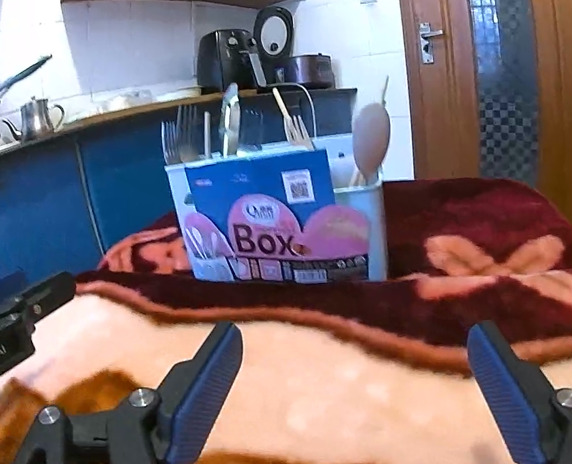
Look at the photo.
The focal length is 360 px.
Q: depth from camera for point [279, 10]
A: 58.0 inches
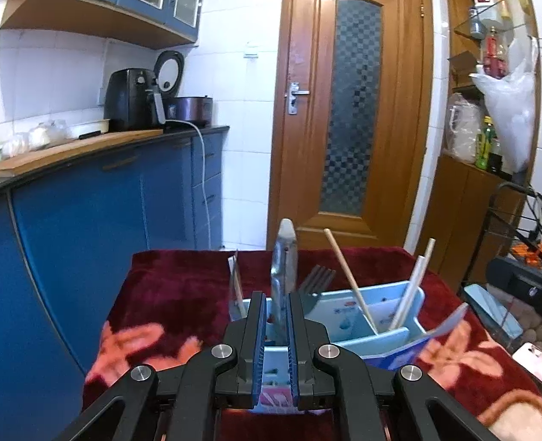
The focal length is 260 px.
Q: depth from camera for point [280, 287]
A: 8.9 inches
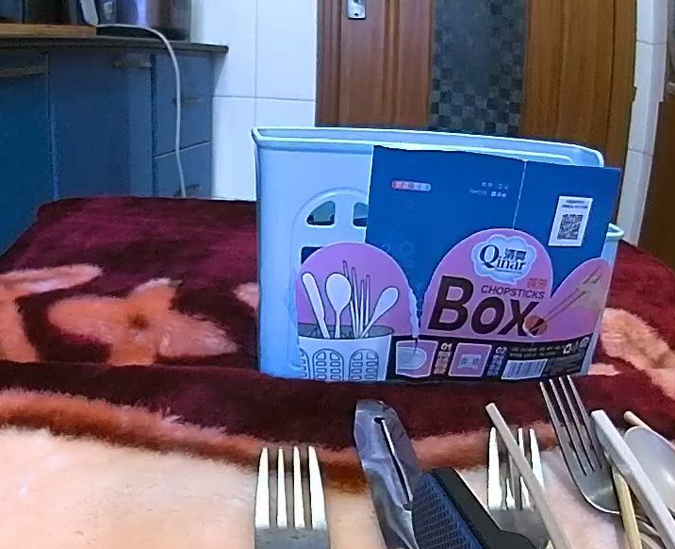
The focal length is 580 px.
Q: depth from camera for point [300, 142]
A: 9.2 inches
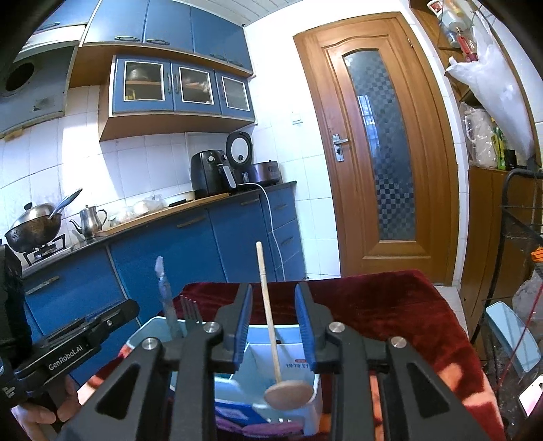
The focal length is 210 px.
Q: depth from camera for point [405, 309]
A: 10.6 inches
